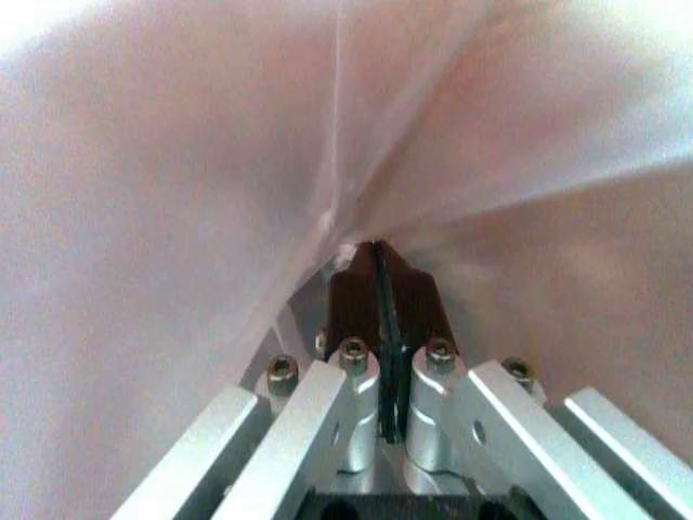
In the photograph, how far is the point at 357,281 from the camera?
4.56 inches
